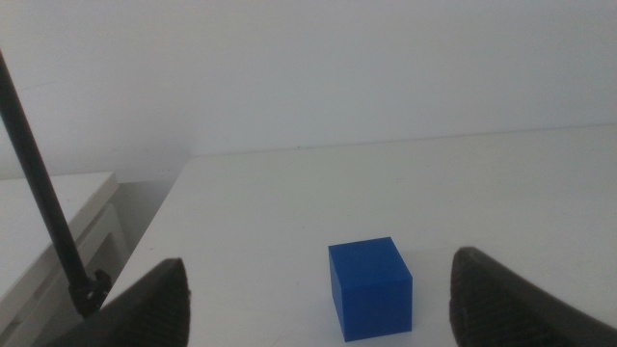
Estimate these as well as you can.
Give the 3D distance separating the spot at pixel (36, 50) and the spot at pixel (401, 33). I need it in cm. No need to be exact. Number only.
50
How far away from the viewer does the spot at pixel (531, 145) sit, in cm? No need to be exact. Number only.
59
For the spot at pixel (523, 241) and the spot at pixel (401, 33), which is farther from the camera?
spot at pixel (401, 33)
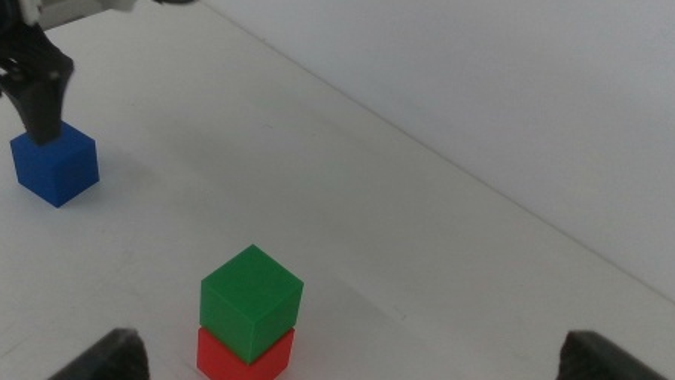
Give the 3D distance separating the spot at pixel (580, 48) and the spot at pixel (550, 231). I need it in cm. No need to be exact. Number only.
20
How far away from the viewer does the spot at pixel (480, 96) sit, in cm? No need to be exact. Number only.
71
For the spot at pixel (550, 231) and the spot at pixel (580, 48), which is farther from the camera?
spot at pixel (550, 231)
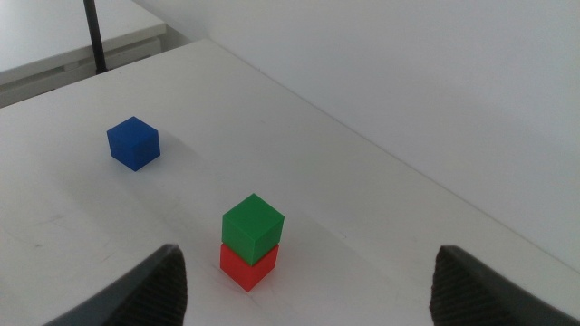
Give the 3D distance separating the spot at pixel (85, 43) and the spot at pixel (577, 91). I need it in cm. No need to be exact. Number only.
85
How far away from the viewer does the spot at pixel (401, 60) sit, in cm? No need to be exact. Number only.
65
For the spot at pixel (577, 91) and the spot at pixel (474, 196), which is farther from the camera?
spot at pixel (474, 196)
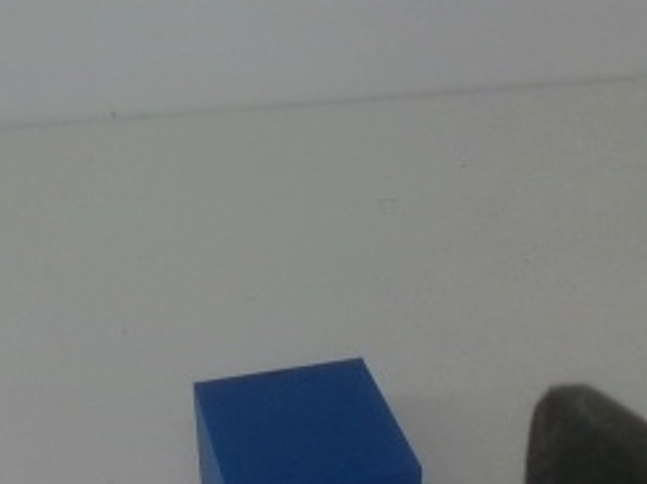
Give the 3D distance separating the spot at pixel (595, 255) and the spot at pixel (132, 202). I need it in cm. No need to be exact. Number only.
21
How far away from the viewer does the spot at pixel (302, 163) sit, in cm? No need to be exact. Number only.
59
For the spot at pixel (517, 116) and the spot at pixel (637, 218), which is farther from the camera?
spot at pixel (517, 116)
